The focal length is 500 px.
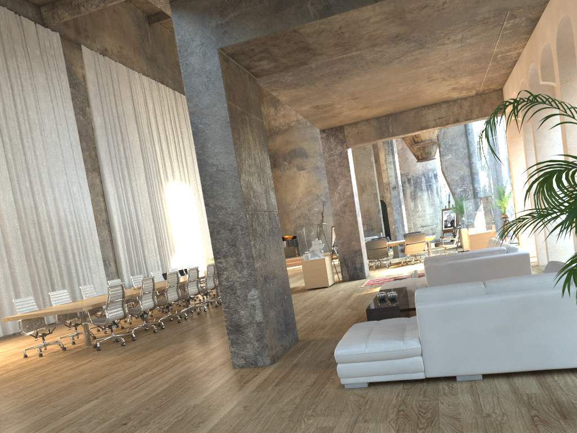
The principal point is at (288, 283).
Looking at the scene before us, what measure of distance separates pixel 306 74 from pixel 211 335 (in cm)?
443

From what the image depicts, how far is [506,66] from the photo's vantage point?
9.35 meters

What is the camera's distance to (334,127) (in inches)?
483

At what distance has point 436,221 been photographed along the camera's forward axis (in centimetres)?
2483

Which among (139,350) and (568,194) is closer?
(568,194)

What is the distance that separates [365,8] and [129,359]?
5.12 metres

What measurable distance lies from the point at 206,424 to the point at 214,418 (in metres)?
0.12

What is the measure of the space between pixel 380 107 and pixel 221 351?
7.25 m

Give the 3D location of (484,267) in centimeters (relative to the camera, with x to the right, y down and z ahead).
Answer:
(265, -22, 670)

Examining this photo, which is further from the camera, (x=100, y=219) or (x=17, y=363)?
(x=100, y=219)

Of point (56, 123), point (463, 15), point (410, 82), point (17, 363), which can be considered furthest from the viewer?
point (56, 123)

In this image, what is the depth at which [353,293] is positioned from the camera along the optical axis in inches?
397

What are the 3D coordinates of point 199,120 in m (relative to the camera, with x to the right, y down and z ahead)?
(-0.92, -1.68, 5.11)

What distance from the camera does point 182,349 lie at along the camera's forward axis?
692 cm

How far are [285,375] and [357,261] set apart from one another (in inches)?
321

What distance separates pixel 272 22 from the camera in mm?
4770

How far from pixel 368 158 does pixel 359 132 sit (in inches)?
275

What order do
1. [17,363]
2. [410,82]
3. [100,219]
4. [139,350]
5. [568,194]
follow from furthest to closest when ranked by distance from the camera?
[100,219] > [410,82] > [17,363] > [139,350] > [568,194]

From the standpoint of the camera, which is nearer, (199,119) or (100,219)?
(199,119)

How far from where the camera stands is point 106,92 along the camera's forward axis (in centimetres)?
1728

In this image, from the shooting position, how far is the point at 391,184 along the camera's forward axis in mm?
17998

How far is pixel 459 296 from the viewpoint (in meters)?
3.81

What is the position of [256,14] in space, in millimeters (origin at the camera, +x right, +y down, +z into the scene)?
(-314, -2610, 4805)
